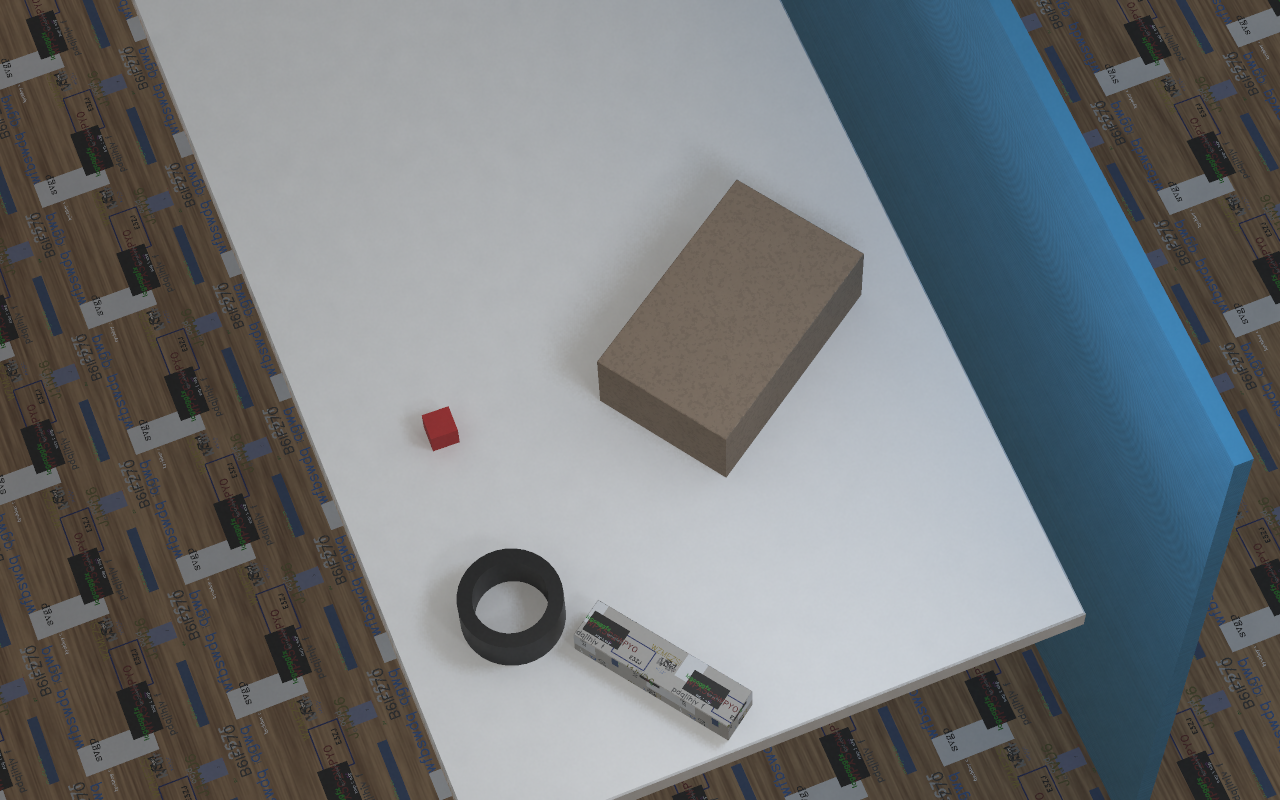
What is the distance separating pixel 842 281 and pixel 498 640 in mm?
509

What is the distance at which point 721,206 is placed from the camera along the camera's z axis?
3723 millimetres

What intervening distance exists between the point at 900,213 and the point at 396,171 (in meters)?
0.723

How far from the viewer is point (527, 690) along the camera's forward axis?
141.60 inches

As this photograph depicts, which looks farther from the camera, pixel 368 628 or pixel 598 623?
pixel 368 628

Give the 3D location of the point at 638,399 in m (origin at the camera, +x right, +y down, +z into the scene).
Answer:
(-0.002, -0.001, 3.664)

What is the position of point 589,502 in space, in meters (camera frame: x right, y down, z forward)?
(-0.051, 0.104, 3.684)

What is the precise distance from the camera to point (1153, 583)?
3.811 metres

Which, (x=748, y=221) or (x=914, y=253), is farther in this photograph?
(x=914, y=253)

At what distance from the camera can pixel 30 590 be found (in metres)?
4.503

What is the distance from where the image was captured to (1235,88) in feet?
15.657

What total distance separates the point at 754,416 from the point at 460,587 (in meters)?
0.345

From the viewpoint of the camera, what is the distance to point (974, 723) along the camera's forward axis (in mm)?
4396

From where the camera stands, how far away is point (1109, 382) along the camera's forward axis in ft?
12.123

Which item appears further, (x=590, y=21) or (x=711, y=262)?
(x=590, y=21)

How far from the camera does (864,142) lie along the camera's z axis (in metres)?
4.349

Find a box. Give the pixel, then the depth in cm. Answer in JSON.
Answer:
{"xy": [663, 670], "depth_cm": 356.1}

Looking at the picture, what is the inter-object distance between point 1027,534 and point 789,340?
1.017 feet
